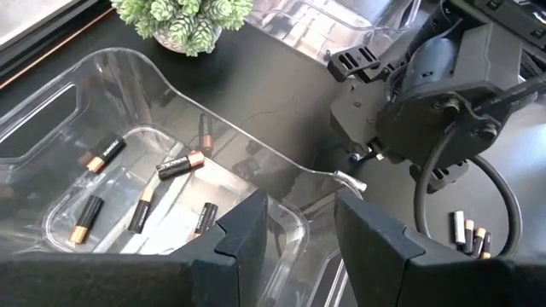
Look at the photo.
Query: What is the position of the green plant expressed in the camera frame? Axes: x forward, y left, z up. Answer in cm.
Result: (26.4, 8.0, 13.3)
